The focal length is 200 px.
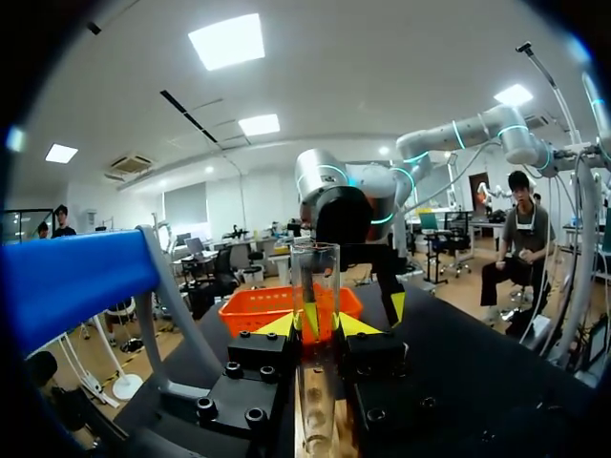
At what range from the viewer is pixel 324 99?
2.312m

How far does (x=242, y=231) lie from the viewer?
438.6 centimetres

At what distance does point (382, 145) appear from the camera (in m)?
4.048

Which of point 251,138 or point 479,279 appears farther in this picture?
point 251,138

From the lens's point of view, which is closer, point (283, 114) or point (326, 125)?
point (283, 114)

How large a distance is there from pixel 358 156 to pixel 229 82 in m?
3.874

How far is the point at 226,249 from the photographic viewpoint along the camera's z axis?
2283 mm

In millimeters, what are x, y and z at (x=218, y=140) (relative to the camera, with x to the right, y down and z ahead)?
(-1704, -1730, 2973)

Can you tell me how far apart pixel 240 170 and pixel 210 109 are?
275.9 centimetres

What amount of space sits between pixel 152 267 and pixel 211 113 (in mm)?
2829

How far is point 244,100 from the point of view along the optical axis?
2013mm

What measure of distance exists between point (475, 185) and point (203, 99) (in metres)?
6.982

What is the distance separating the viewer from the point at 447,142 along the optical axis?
20.00 inches

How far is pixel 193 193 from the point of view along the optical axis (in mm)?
4969

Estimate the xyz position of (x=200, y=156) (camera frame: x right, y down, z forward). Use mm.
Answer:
(-2283, -1644, 3358)

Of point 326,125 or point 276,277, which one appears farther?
point 276,277

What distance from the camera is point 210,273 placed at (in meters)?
2.705

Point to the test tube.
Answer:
(315,277)
